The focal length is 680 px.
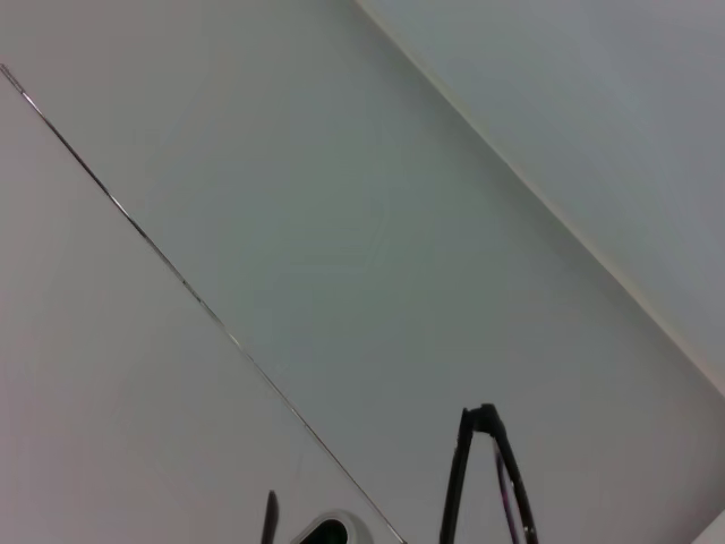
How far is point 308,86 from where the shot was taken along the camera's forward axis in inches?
29.55

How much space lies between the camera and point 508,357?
74.5cm

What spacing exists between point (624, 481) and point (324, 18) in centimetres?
59.9

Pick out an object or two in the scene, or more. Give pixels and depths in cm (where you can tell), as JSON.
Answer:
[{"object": "pale wall", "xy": [340, 227], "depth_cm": 73.8}, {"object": "black glasses", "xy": [455, 482]}]

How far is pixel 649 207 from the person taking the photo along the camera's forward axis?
0.643 m

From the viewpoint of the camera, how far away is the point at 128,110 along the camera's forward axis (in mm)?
726

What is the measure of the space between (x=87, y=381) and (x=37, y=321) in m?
0.078

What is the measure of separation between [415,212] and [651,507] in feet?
1.335

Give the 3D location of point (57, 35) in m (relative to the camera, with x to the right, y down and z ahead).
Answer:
(-0.329, -0.251, 0.728)

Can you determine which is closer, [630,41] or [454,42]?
[630,41]

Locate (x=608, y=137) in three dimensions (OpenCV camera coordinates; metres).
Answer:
(0.212, -0.121, 0.614)

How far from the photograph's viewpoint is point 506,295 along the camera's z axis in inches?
29.63

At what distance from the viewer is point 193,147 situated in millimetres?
728

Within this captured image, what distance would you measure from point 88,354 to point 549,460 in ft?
1.606

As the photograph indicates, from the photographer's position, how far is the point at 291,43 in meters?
0.754

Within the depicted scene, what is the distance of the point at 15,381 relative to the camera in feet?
2.230

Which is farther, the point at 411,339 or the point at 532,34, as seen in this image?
the point at 411,339
